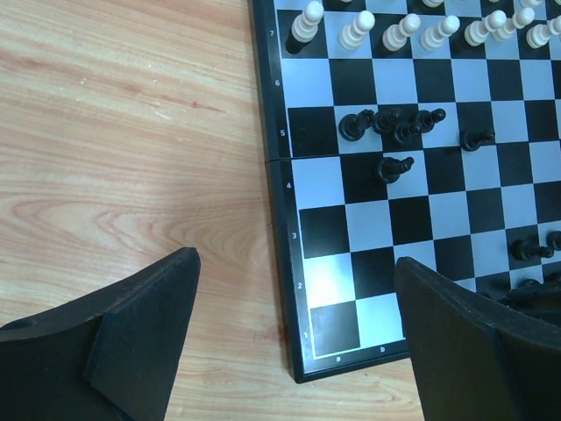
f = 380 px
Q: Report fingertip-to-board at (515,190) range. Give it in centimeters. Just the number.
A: 21.7
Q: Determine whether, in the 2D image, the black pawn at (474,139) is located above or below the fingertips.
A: above
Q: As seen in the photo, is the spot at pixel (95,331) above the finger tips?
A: no
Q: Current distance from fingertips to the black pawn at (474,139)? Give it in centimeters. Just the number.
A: 19.0
